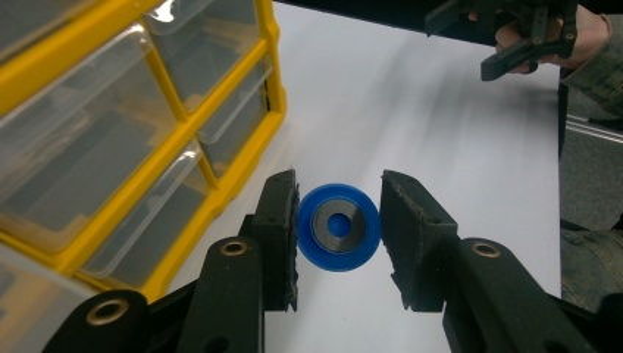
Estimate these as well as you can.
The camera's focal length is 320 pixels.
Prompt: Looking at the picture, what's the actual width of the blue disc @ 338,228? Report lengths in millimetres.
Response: approximately 23 millimetres

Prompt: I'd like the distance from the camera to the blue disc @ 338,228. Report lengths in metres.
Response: approximately 0.088 metres

